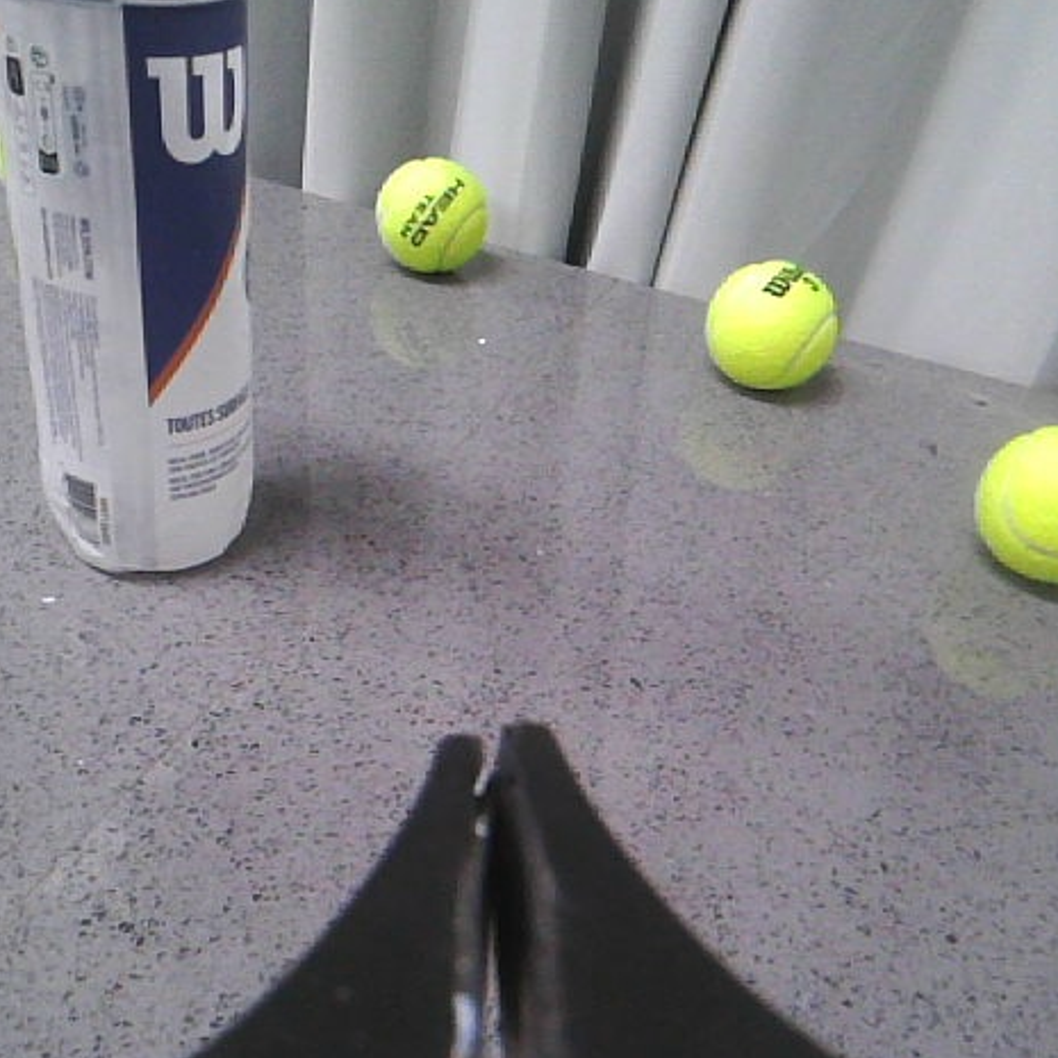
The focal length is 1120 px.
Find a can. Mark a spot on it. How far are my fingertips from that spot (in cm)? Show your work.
Where the fingertips would meet: pixel (522, 816), depth ~ 11.7 cm
Can: pixel (119, 85), depth ~ 30.4 cm
Ahead = object depth - fingertip depth = 30.4 - 11.7 = 18.7 cm
Right of the fingertips ~ -10.3 cm
Down from the fingertips ~ -14.6 cm
Distance = sqrt(ahead**2 + right**2 + down**2) = sqrt(18.7**2 + (-10.3)**2 + (-14.6)**2) = 25.9 cm
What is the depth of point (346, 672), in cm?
38.4
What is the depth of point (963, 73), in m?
0.613
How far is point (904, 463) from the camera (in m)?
0.553
